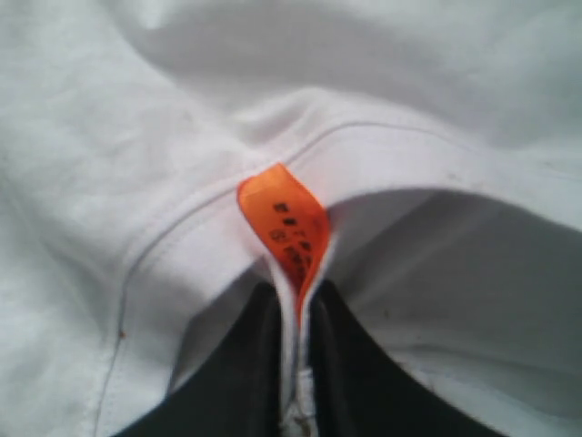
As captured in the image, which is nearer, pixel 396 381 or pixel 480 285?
pixel 396 381

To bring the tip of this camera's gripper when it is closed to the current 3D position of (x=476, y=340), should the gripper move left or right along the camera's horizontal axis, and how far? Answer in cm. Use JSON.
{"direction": "right", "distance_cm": 4.7}

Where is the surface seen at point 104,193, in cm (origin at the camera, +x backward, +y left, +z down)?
(-10.6, 4.4, -0.1)

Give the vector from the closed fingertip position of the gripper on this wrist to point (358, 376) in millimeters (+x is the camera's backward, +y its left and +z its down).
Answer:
(46, -10, -3)

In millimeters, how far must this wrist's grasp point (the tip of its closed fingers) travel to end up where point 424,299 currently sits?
34

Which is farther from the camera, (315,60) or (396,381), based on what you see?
(315,60)

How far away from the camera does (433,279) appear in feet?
0.374

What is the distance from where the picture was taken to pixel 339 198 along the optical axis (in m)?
0.103

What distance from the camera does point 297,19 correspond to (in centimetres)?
10.9

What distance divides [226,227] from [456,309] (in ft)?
0.204

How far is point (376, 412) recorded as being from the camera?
63 millimetres

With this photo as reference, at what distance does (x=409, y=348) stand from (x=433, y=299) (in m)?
0.014

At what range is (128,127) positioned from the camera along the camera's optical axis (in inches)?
4.20

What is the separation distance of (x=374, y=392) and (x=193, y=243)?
0.178ft

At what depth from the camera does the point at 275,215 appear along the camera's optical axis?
103 mm

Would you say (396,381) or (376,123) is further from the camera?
(376,123)

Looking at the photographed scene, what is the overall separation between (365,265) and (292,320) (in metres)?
0.025

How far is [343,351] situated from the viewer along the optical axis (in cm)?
8.2

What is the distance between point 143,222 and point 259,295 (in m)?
0.032

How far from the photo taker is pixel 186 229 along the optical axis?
0.106 metres

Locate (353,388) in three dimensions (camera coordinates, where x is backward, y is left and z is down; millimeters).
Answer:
(-70, -10, 30)

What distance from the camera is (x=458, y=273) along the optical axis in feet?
0.373

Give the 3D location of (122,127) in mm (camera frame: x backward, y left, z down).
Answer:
(-107, 40, -17)
